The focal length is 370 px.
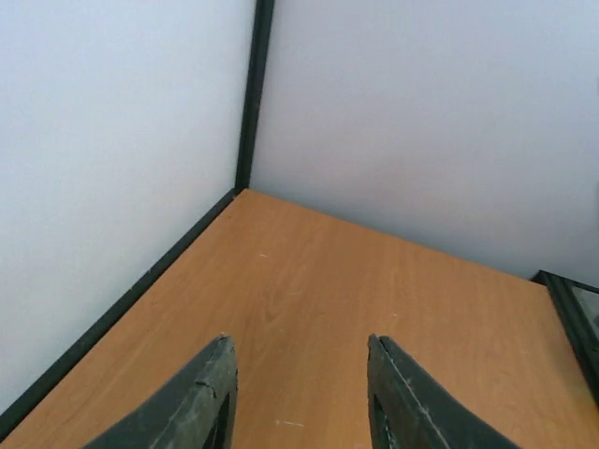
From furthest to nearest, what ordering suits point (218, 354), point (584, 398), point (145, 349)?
point (584, 398) → point (145, 349) → point (218, 354)

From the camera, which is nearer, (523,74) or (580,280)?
(523,74)

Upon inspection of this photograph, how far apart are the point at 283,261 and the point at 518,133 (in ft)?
1.685

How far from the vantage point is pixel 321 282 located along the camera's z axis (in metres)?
0.662

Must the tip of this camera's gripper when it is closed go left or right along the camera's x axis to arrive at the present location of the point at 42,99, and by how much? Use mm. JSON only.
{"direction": "left", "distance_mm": 233}

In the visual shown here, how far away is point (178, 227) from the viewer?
68.1cm

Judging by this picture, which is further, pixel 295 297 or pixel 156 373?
pixel 295 297

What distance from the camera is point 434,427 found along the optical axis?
0.192 ft

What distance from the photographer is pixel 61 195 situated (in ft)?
1.268

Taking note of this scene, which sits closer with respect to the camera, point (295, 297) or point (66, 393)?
point (66, 393)

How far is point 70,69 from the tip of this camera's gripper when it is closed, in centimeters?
38.2

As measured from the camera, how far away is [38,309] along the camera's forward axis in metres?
0.407

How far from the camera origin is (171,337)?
1.676ft

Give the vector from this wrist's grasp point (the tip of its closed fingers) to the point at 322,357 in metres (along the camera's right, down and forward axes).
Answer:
(0.036, 0.157, 0.434)

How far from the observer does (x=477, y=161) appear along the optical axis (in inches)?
29.19

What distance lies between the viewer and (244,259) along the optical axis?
2.205 feet

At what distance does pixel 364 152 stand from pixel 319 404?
526mm

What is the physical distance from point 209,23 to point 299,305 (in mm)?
468

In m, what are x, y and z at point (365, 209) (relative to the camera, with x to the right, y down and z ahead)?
(0.163, -0.039, 0.864)

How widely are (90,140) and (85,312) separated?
0.778 feet

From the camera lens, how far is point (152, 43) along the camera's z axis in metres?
0.449

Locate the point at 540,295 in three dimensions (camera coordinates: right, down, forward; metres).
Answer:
(0.506, 0.144, 0.751)

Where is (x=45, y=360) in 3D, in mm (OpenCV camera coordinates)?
(-307, 165, 443)

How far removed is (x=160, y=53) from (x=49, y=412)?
0.448 m

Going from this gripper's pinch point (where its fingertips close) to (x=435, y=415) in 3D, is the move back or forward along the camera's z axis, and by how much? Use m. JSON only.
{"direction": "back", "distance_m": 0.035}

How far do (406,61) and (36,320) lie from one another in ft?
2.343

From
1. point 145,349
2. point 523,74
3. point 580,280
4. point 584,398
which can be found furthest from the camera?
point 580,280
